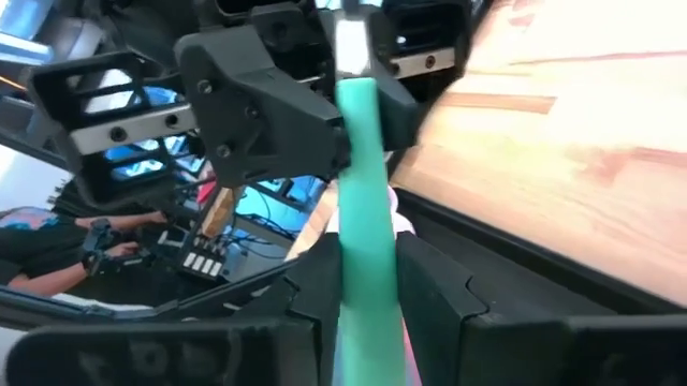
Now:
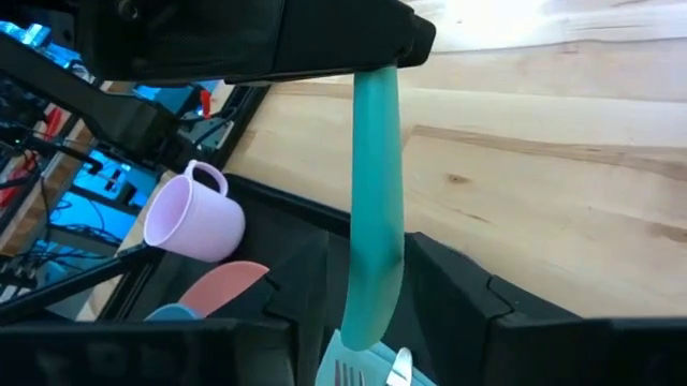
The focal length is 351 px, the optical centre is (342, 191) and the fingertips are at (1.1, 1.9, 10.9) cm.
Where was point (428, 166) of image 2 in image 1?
[660, 201]
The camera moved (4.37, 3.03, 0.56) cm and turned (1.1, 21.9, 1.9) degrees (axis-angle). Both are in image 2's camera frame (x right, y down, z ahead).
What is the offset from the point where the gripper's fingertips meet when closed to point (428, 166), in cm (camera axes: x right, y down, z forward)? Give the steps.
Match in image 1: (660, 201)
Lens distortion: small
Corrected for the turn = (660, 201) rotated by (-1.1, -21.9, -1.9) degrees = (472, 199)
Shift in x = 472 - 428 = 44 px
Pixels from centre = 472 - 342 = 130 px
Depth = (focal length * move right - pixels from centre * move ahead) / shift = (351 * 4.37 - 130 * 0.56) / 44 = (1533.87 - 72.8) / 44 = 1461.07 / 44 = 33.2 cm
Right of the camera = (x - centre x) * depth / focal length = (428 - 342) * 33.2 / 351 = 8.1 cm
Down from the camera = (y - centre y) * depth / focal length = (166 - 191) * 33.2 / 351 = -2.4 cm
Offset = (right, down, depth) - fingertips = (8.1, -2.4, 33.2) - (1.1, 1.9, 10.9) = (7.0, -4.3, 22.3) cm
Between the fingers? no
